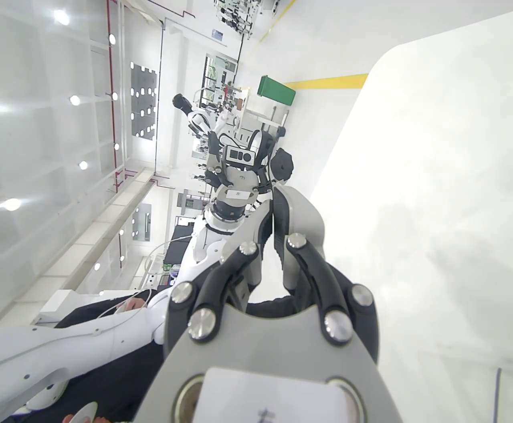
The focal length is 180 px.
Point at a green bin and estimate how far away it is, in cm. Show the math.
Position in the image: (269, 88)
Edges: (259, 84), (294, 96)
Apparent size = sqrt((294 - 259)^2 + (96 - 84)^2) = 37 px
Physical size: about 48.0 cm
Depth = focal length * physical size / apparent size = 180 * 48.0 / 37 = 233.5 cm
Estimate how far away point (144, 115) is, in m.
6.102
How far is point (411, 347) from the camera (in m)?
0.236
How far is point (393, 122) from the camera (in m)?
0.322
